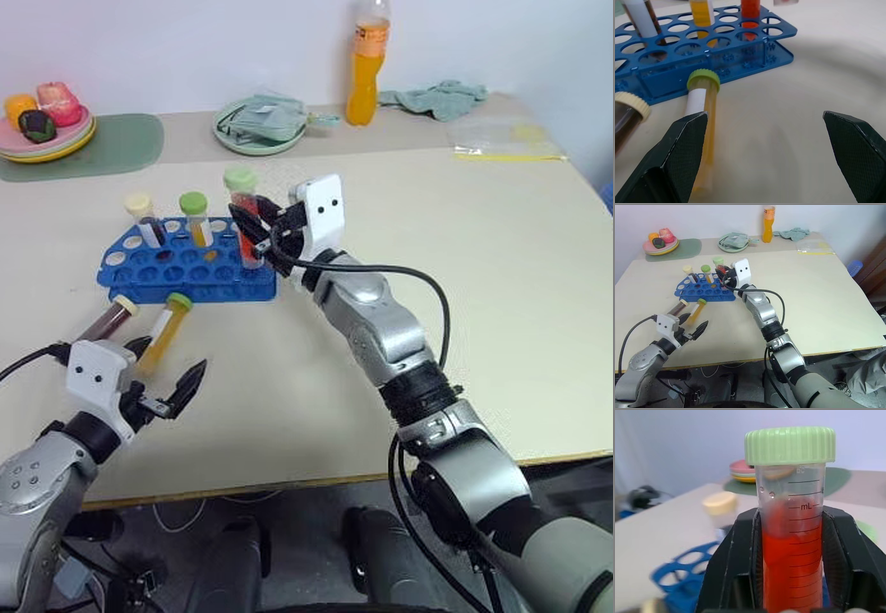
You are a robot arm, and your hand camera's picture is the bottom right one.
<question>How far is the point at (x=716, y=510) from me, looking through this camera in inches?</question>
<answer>9.7 inches</answer>
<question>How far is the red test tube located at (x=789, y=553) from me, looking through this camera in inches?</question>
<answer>3.6 inches</answer>
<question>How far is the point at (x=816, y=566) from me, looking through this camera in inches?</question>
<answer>3.8 inches</answer>
